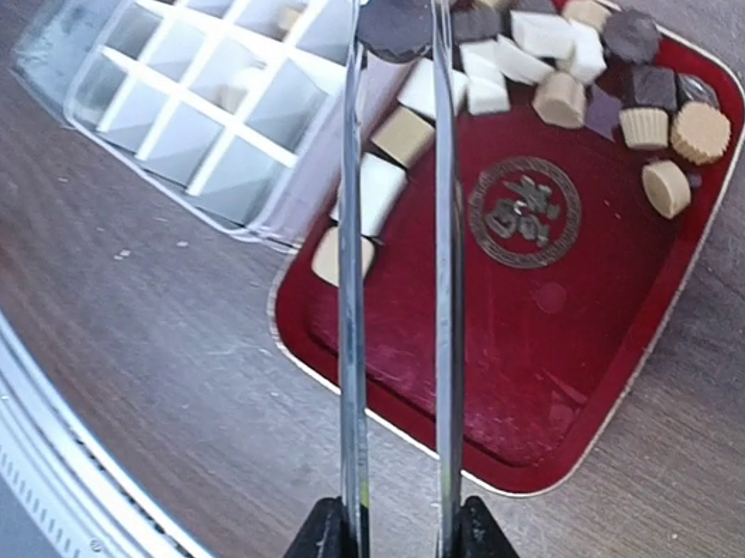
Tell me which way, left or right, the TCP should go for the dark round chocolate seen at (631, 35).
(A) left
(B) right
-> (B)
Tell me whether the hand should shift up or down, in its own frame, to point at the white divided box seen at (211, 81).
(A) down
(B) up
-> (B)
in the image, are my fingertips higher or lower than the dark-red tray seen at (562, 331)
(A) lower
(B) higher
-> (A)
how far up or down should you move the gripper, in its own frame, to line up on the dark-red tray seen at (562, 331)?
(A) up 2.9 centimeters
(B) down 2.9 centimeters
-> (B)
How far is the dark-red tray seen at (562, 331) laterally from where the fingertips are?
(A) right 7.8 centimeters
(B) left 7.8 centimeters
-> (A)
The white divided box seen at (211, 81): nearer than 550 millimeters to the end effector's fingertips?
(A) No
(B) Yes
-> (B)
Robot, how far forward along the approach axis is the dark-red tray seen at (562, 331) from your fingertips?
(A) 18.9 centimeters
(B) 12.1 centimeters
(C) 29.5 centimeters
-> (B)
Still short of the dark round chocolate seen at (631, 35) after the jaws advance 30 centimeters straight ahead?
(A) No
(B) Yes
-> (A)
